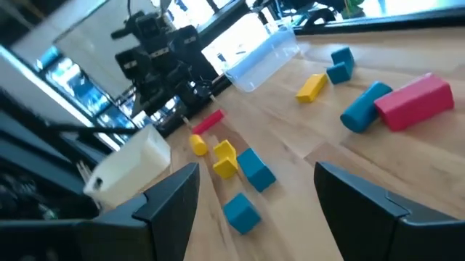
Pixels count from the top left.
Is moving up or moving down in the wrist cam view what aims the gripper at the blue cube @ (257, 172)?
down

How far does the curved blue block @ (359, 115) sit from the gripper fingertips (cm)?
21.8

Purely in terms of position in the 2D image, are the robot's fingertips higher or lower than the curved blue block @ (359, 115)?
lower

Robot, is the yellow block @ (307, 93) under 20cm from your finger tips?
no

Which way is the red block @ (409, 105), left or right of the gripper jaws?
right

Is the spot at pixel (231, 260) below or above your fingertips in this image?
below

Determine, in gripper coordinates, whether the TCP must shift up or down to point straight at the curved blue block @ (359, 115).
down

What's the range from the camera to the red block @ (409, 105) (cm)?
24.3

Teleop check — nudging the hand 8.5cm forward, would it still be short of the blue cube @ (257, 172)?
yes

